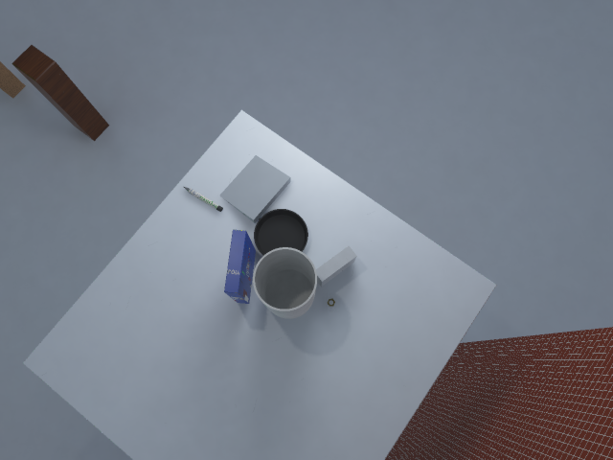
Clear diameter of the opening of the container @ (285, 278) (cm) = 11
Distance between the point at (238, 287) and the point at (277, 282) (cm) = 19
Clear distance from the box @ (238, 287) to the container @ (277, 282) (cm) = 3
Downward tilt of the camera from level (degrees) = 75
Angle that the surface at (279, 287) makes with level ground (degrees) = 0
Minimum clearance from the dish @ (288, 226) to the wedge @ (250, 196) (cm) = 1
